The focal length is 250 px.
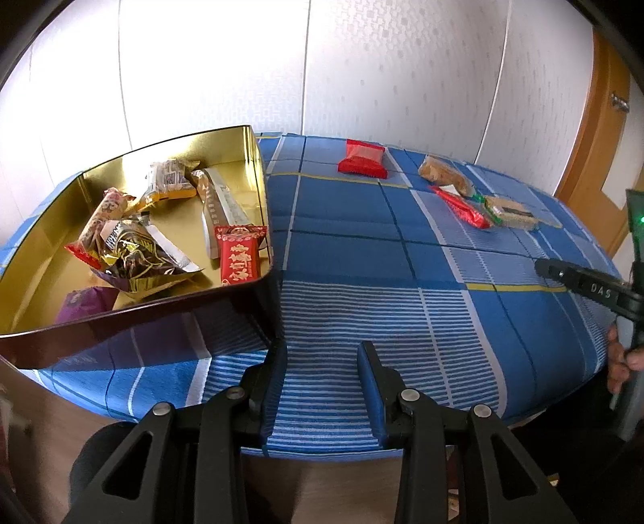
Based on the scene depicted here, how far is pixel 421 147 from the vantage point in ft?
1.396

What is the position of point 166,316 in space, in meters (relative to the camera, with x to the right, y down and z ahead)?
(-0.062, 0.014, 0.085)

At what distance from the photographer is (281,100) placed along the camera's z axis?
356mm

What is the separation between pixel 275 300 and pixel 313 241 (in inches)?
3.63

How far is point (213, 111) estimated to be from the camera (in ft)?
1.160

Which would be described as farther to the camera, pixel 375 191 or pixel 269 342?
pixel 375 191

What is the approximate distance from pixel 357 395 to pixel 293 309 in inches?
2.42

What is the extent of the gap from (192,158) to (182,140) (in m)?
0.029

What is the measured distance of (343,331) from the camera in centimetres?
13.7

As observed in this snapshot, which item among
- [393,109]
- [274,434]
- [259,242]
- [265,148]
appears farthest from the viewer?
[393,109]

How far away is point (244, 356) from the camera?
12.2cm

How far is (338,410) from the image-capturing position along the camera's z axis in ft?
0.351

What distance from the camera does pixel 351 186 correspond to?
25.5 centimetres

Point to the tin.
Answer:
(258, 161)

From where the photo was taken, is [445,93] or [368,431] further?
[445,93]

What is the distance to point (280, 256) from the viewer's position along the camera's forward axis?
173mm

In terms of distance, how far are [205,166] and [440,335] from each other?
0.324 metres

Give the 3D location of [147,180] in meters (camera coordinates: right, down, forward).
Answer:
(-0.191, -0.111, 0.207)
